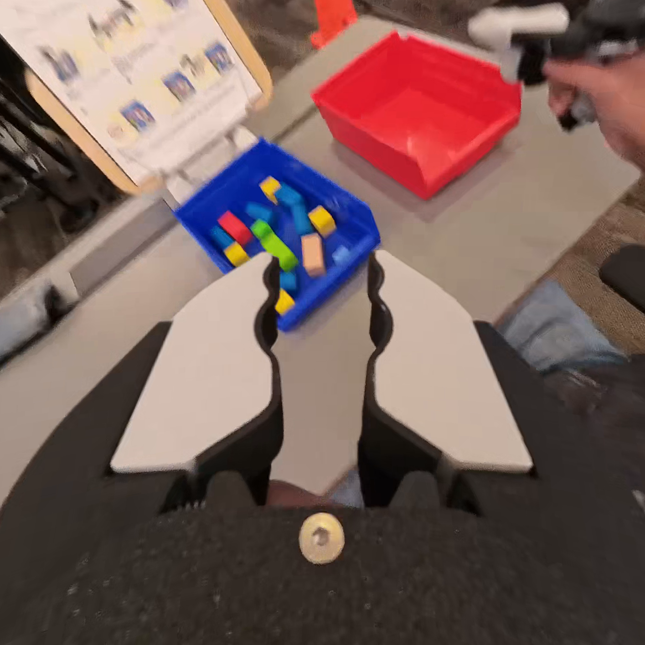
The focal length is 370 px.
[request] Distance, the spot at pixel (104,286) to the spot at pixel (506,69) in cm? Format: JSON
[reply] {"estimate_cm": 77.3}
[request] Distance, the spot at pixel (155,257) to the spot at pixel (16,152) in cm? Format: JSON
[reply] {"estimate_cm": 221.7}
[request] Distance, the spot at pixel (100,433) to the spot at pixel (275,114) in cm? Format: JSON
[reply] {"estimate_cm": 90.6}
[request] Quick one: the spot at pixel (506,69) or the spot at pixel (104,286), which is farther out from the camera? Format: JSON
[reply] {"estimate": "spot at pixel (104,286)"}
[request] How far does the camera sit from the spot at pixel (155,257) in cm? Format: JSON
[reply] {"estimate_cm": 74.2}
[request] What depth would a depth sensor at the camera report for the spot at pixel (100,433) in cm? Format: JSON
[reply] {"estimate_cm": 7.0}
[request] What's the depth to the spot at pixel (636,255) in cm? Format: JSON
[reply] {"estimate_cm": 46.1}
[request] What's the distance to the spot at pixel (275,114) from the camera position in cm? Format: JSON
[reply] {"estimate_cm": 81.3}
